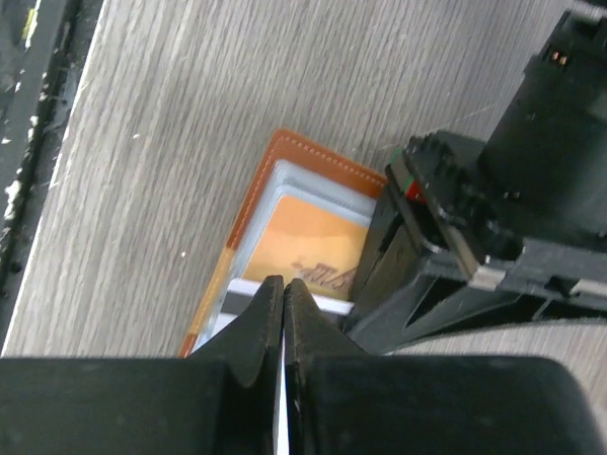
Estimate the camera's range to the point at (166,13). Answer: 17.0 centimeters
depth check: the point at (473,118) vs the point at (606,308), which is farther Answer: the point at (473,118)
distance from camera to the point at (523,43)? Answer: 22.6 centimeters
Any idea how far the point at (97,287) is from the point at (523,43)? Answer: 23.6 centimeters
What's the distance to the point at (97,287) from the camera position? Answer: 18.1 centimeters
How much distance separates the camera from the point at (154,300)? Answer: 18.9 centimeters
